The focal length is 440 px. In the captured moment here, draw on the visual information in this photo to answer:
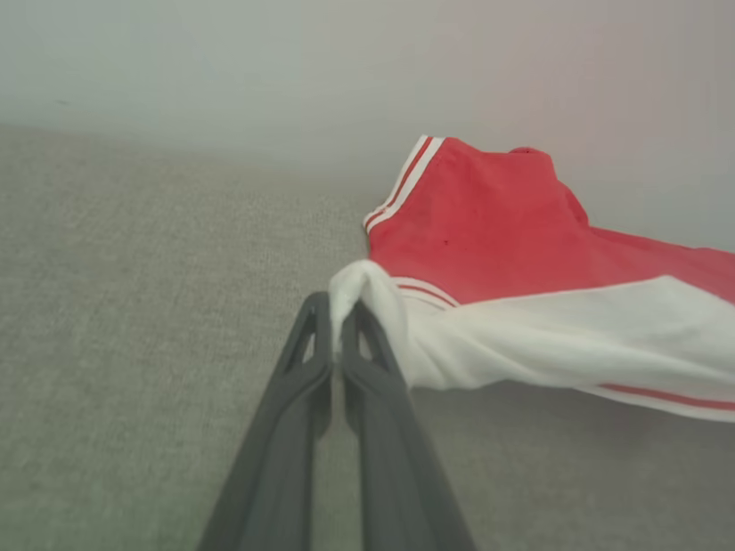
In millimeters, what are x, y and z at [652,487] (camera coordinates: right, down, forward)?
(114, 85, 174)

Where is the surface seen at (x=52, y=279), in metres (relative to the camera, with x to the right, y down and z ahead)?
(-0.129, 0.002, 0.172)

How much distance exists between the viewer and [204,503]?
12.8 centimetres

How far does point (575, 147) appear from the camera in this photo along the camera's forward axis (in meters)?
0.43

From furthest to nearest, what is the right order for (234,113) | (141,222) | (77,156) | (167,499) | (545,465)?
(234,113)
(77,156)
(141,222)
(545,465)
(167,499)

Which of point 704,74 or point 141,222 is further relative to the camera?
point 704,74

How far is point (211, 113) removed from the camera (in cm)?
40.5

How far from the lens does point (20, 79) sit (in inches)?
14.94

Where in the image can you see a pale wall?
(233, 46)

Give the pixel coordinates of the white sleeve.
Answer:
(591, 341)

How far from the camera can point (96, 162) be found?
0.25m

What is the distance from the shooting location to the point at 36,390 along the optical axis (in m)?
0.14

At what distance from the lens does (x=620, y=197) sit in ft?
1.55

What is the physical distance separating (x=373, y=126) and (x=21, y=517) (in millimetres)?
380

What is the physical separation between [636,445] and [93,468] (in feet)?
0.68

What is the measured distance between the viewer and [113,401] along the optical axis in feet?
0.47

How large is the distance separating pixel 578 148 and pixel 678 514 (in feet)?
1.16

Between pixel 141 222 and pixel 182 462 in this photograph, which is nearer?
pixel 182 462

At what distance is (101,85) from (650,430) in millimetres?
482
